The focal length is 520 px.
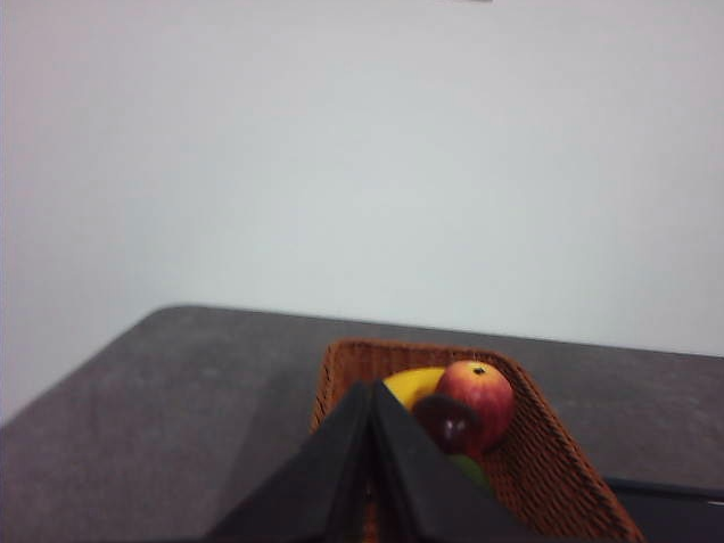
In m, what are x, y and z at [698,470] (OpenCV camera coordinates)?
(0.319, 0.189, 0.485)

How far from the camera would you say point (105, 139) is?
2.296 feet

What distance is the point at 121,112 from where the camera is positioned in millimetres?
690

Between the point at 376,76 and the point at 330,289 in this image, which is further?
the point at 330,289

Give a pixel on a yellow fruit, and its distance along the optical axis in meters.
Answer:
[413, 386], 0.480 meters

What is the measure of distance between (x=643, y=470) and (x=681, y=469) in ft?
0.132

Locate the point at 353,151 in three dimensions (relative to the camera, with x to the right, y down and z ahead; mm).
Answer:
(-12, -166, 715)

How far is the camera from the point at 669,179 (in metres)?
0.728

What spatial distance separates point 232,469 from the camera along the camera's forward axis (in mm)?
418

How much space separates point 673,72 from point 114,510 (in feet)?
2.612

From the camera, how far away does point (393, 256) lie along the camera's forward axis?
0.764m

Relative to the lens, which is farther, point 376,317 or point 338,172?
point 376,317

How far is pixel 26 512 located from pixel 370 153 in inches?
21.45

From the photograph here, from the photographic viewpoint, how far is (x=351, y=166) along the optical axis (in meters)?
0.722

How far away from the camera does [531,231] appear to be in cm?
75.1

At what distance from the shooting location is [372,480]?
119mm

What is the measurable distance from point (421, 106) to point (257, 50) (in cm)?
22.5

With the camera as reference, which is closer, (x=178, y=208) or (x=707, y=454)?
(x=707, y=454)
